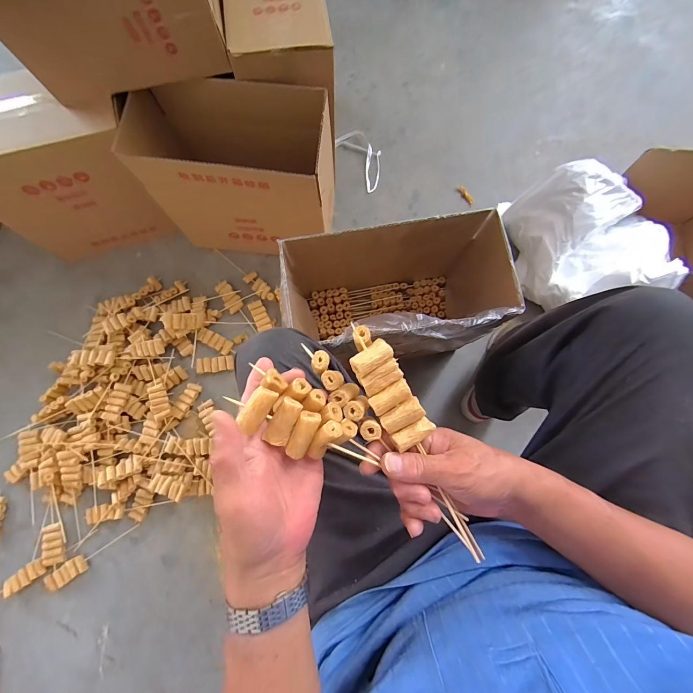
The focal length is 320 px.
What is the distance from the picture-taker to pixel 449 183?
0.953 meters

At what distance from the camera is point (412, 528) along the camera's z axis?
27.5cm

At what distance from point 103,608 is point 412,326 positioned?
0.914 m

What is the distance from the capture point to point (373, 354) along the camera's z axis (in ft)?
0.903

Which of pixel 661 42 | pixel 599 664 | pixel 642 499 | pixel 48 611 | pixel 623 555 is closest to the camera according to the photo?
pixel 599 664

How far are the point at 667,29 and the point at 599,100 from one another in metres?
0.272

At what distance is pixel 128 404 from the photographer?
784 millimetres

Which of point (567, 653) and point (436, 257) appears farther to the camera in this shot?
point (436, 257)

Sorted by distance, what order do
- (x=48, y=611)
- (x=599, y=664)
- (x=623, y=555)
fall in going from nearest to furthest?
(x=599, y=664), (x=623, y=555), (x=48, y=611)

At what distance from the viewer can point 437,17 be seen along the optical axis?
98.2 centimetres

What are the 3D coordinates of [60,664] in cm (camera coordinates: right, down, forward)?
(-60.7, 67.4, 68.4)

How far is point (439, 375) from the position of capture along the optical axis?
825 mm

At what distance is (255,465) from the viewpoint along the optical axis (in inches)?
9.49

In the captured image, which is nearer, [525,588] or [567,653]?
[567,653]

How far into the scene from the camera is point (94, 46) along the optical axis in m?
0.530

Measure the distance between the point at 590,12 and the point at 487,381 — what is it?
4.085ft

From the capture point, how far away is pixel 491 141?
101.0 cm

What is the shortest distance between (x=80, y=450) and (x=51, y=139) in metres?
0.640

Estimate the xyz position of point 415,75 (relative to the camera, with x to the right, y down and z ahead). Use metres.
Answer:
(0.208, -0.811, 0.967)

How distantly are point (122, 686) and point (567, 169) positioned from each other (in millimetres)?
1444

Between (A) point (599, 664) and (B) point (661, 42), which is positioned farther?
(B) point (661, 42)

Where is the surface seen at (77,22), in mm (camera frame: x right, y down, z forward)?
(-412, -496, 494)

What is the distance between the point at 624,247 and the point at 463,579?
78.1 cm
